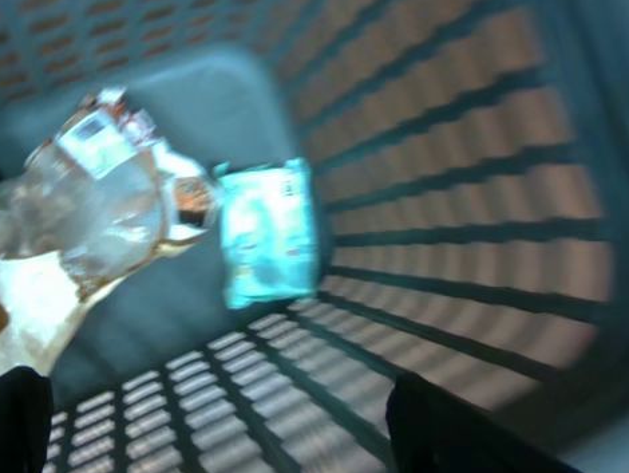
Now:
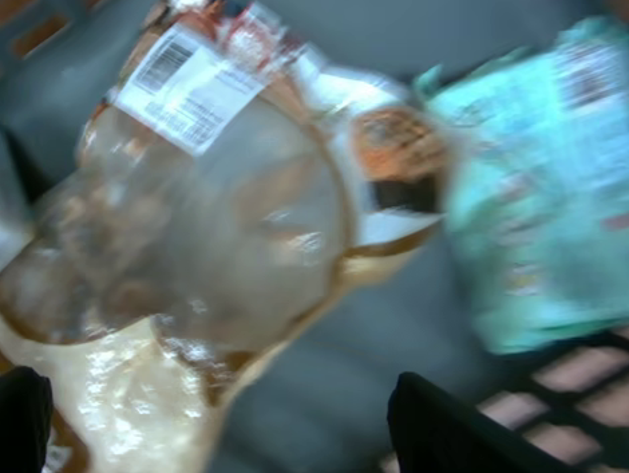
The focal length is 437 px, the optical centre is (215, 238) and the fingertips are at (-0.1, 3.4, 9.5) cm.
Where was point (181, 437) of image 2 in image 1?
[61, 316]
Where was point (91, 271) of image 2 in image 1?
[26, 226]
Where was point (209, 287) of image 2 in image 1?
[90, 243]
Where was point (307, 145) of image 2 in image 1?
[152, 186]
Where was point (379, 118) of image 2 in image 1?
[190, 181]
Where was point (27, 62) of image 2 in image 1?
[7, 106]
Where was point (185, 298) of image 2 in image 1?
[77, 246]
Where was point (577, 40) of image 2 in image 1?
[293, 166]
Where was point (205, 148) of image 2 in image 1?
[101, 176]
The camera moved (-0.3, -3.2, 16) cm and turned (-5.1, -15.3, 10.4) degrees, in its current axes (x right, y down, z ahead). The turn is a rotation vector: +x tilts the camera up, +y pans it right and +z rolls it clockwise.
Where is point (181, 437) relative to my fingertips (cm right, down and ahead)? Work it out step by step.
In image 1: (61, 316)
Lens distortion: small
Corrected for the turn = (61, 316) rotated by (5.1, 15.3, -10.4) degrees = (196, 288)
Shift in y = 288 - 437 = -149 px
Pixels from centre = 288 - 238 = 50 px
Depth = (focal length * move down - pixels from centre * move ahead) / shift = (437 * (-3.2) - 50 * 16) / (-149) = (-1398.4 - 800) / (-149) = -2198.4 / (-149) = 14.8 cm
Right of the camera = (x - centre x) * depth / focal length = (181 - 215) * 14.8 / 437 = -1.2 cm
Down from the camera = (y - centre y) * depth / focal length = (437 - 238) * 14.8 / 437 = 6.7 cm
From the fingertips = (right, down, depth) - fingertips = (-1.2, 6.7, 14.8) - (-0.1, 3.4, 9.5) = (-1.1, 3.3, 5.3) cm
Would closing now pinch that exact spot? no
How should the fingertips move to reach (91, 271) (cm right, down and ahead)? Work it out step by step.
In image 1: (26, 226)
Lens distortion: small
Corrected for the turn = (26, 226) rotated by (5.1, 15.3, -10.4) degrees = (149, 211)
Shift in y = 211 - 271 = -60 px
Pixels from centre = 211 - 238 = -27 px
Depth = (focal length * move down - pixels from centre * move ahead) / shift = (437 * (-3.2) - (-27) * 16) / (-60) = (-1398.4 - (-432)) / (-60) = -966.4 / (-60) = 16.1 cm
Right of the camera = (x - centre x) * depth / focal length = (91 - 215) * 16.1 / 437 = -4.6 cm
Down from the camera = (y - centre y) * depth / focal length = (271 - 238) * 16.1 / 437 = 1.2 cm
From the fingertips = (right, down, depth) - fingertips = (-4.6, 1.2, 16.1) - (-0.1, 3.4, 9.5) = (-4.5, -2.2, 6.6) cm
Would closing now pinch that exact spot? no
